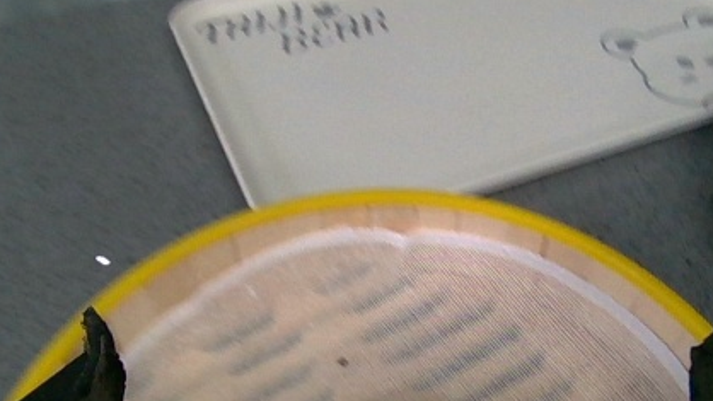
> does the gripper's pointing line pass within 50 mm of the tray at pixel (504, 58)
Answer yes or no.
no
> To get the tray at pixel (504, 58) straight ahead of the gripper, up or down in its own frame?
down
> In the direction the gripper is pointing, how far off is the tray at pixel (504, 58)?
about 0.358 m
